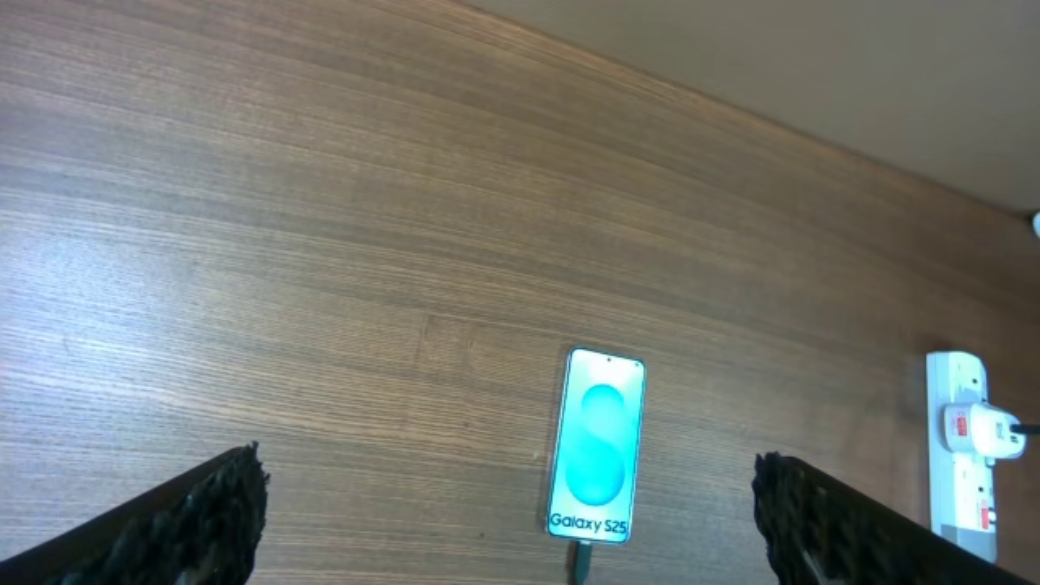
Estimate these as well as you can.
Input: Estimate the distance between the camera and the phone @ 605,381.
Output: approx. 433 mm
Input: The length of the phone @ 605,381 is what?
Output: approx. 146 mm
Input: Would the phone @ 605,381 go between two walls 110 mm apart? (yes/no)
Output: yes
